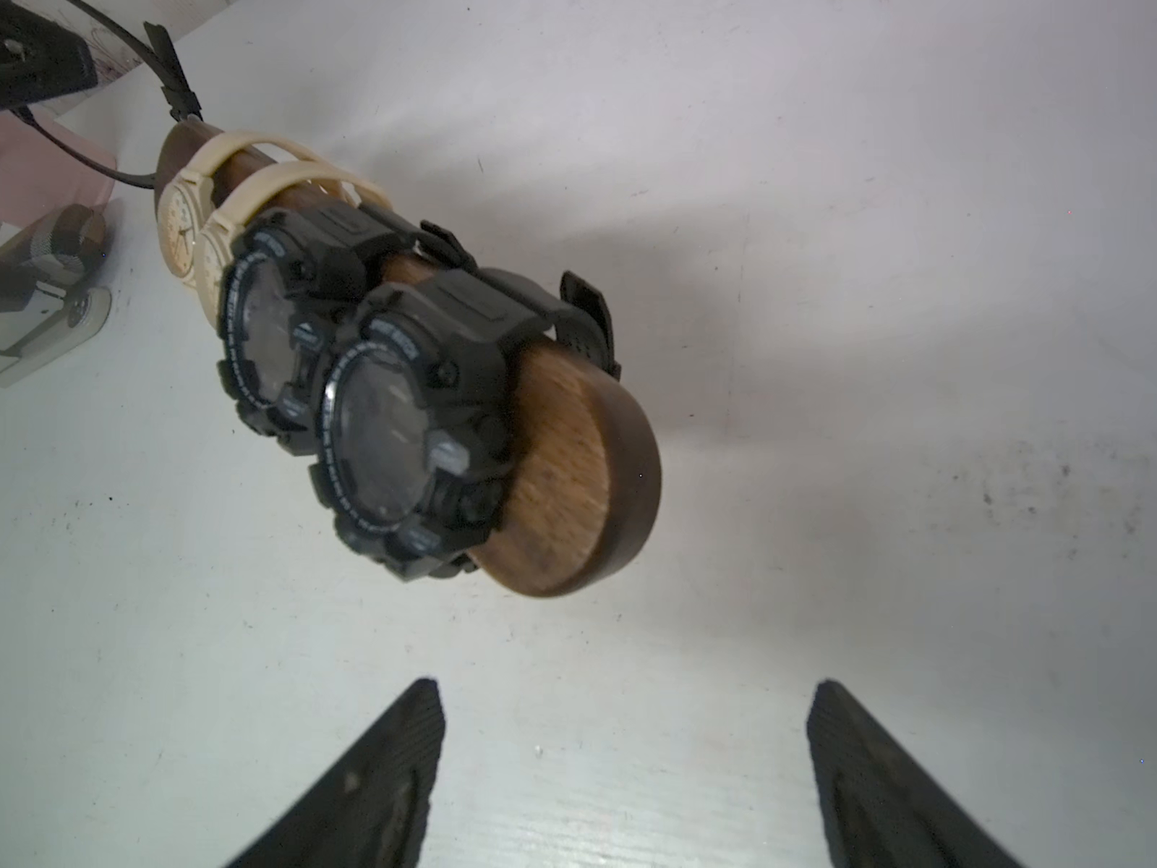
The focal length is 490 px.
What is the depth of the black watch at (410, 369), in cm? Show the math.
Real size ≈ 4.5 cm
Opposite edges: (347, 319), (509, 447)
Size in the image = √((509 - 347)² + (447 - 319)²) = 206 px
Distance from the camera = focal length · real size / size in the image = 490 · 4.5 / 206 = 10.7 cm
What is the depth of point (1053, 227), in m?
0.150
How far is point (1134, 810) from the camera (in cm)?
11.8
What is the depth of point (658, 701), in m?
0.164
